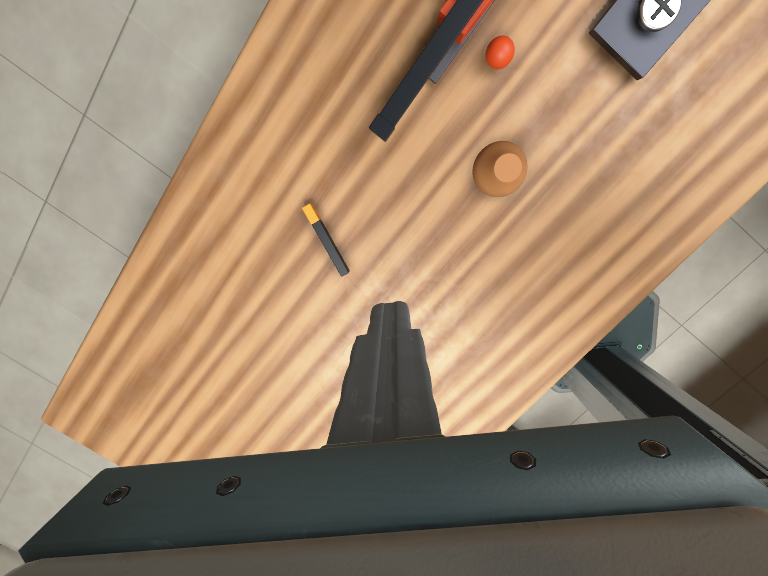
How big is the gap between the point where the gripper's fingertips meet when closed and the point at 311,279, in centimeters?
60.4

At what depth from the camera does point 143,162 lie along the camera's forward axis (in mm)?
1503

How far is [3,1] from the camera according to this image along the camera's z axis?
4.444ft

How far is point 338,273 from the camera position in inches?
30.66

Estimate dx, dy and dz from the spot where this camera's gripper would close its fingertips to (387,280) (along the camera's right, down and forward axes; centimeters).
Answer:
(0.3, -3.7, 57.2)

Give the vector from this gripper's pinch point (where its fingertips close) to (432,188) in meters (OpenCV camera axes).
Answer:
(0.098, -0.230, 0.512)

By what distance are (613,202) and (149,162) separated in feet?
5.734

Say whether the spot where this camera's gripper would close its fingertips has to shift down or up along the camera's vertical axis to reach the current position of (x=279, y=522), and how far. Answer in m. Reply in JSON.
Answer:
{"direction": "down", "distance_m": 0.021}

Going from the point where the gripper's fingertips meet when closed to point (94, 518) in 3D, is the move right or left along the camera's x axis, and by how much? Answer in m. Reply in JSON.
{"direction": "left", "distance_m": 0.061}

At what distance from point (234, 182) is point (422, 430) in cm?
76.9

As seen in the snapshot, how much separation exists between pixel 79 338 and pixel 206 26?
161.2cm

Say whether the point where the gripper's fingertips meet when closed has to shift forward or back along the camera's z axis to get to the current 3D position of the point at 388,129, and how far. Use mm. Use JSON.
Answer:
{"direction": "forward", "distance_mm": 396}

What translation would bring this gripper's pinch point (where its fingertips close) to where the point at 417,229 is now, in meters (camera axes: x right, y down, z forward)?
(0.068, -0.148, 0.537)

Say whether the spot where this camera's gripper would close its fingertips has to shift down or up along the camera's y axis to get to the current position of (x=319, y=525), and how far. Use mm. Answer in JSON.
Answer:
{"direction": "down", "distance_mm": 20}

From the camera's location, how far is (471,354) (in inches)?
32.32

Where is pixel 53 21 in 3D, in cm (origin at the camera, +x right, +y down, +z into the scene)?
(-132.6, -106.9, 136.7)

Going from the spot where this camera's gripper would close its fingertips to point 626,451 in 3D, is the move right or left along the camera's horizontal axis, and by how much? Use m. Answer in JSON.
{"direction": "right", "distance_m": 0.041}

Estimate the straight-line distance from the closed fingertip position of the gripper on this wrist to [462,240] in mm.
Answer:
579

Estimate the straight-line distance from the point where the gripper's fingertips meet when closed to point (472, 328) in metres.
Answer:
0.634

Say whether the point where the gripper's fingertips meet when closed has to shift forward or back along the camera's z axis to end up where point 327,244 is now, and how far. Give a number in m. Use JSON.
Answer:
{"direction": "forward", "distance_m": 0.532}
